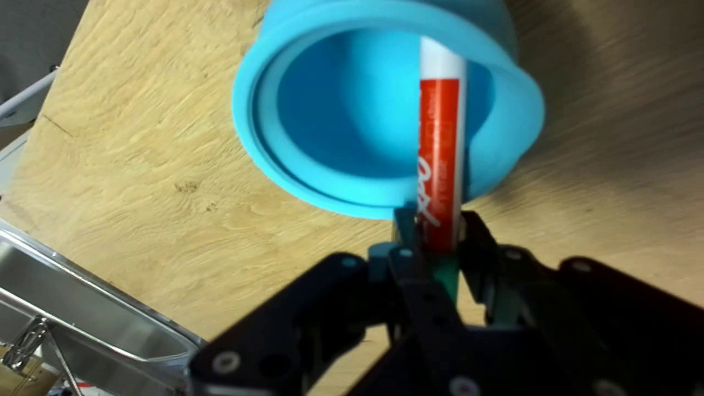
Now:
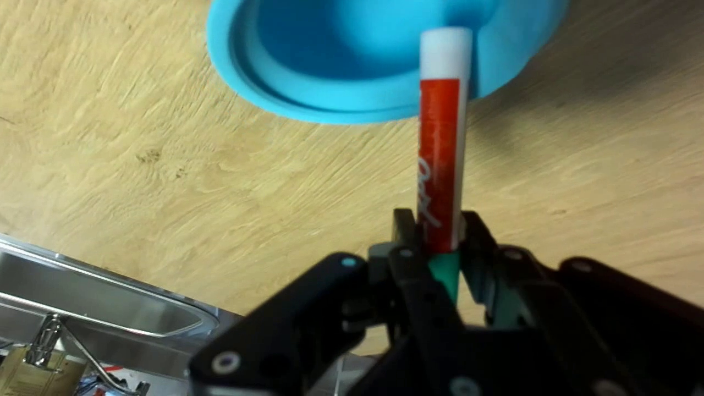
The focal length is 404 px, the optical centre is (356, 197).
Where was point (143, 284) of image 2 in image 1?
[141, 305]
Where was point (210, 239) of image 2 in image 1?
[221, 273]
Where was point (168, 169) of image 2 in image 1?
[201, 201]
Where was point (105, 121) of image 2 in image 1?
[156, 149]
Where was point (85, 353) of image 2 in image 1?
[62, 363]
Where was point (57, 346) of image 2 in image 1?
[37, 352]
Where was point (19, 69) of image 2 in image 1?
[94, 92]
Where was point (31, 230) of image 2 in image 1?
[50, 233]
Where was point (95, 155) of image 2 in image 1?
[136, 177]
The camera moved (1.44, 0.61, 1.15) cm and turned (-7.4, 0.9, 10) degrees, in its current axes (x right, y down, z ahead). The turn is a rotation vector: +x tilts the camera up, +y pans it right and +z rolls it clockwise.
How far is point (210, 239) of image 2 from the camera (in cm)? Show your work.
Same point in image 1: (221, 273)
Lens distortion: small
Corrected for the turn = (221, 273) rotated by (7.4, -0.9, -10) degrees = (227, 243)
Shift in x = 227 − 210 = 17 px
Pixels from centre = 227 − 356 = -129 px
Depth = (focal length × move right − pixels from centre × move ahead) / shift = (404 × 1.44 − (-129) × 1.15) / 17 = (581.76 − (-148.35)) / 17 = 730.11 / 17 = 42.9 cm
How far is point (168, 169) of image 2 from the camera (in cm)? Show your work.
Same point in image 1: (201, 201)
Lens distortion: small
Corrected for the turn = (201, 201) rotated by (7.4, -0.9, -10) degrees = (192, 177)
Shift in x = 192 − 168 = 24 px
Pixels from centre = 192 − 356 = -164 px
Depth = (focal length × move right − pixels from centre × move ahead) / shift = (404 × 1.44 − (-164) × 1.15) / 24 = (581.76 − (-188.6)) / 24 = 770.36 / 24 = 32.1 cm
